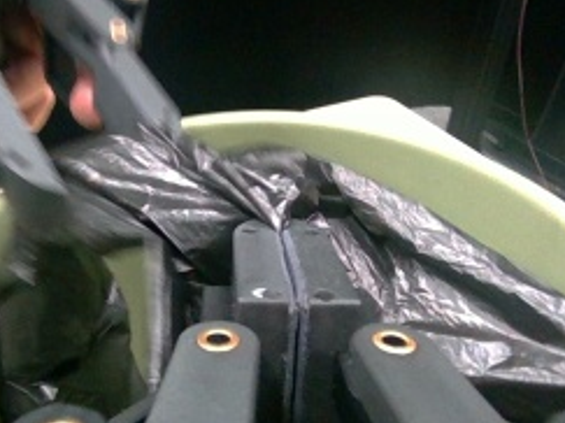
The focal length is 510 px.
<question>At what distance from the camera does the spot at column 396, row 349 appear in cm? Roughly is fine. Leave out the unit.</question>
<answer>7</answer>
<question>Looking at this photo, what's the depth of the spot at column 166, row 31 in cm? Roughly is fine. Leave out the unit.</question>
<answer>113</answer>
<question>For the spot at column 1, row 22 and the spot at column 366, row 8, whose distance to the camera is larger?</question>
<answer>spot at column 366, row 8</answer>
